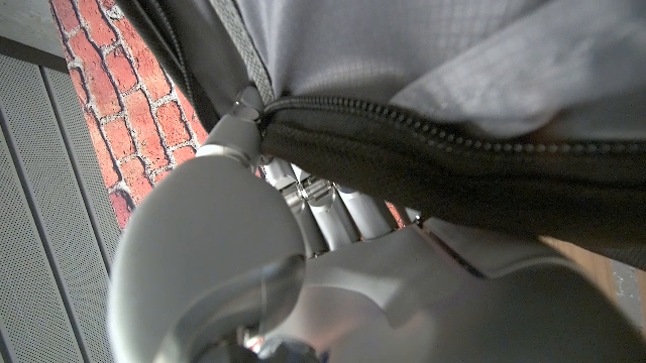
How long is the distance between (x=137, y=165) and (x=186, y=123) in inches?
6.22

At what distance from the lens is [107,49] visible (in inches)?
20.58

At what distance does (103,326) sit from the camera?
1.08 meters

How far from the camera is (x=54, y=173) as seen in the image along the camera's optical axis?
1025mm

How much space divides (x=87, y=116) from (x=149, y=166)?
0.19 metres

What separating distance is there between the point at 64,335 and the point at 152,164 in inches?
39.75

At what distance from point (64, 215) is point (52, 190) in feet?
0.37

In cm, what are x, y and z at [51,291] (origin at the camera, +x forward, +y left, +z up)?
(94.9, 112.2, -40.7)

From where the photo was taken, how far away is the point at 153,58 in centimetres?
51.4

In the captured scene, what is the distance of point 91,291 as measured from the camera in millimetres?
1071

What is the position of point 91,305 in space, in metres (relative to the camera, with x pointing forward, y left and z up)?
(1.059, 1.069, -0.511)

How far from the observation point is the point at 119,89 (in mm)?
535

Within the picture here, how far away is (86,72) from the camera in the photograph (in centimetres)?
54.0

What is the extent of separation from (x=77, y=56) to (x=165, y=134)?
0.27 meters

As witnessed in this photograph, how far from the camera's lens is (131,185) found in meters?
0.55

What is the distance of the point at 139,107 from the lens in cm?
53.5

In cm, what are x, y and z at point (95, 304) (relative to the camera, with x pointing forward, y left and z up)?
(107.3, 106.3, -51.4)

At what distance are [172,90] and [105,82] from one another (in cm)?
17.2
